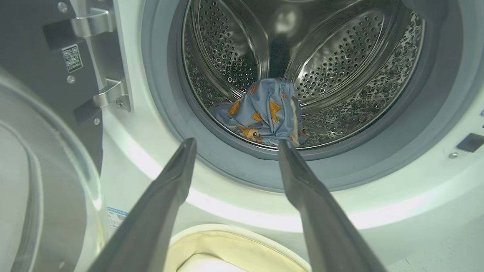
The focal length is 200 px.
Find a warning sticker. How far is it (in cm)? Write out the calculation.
Location: (71, 52)
Opposite edges: (68, 46), (76, 69)
Size in pixels = √((76 − 68)² + (69 − 46)²) = 24 px
True size ≈ 1.8 cm
Distance = focal length × true size ÷ size in pixels = 200 × 1.8 ÷ 24 = 15.0 cm
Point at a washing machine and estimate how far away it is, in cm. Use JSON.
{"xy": [136, 50], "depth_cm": 19.0}
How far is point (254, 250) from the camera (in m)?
0.358
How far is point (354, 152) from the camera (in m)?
0.281
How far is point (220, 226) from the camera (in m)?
0.346
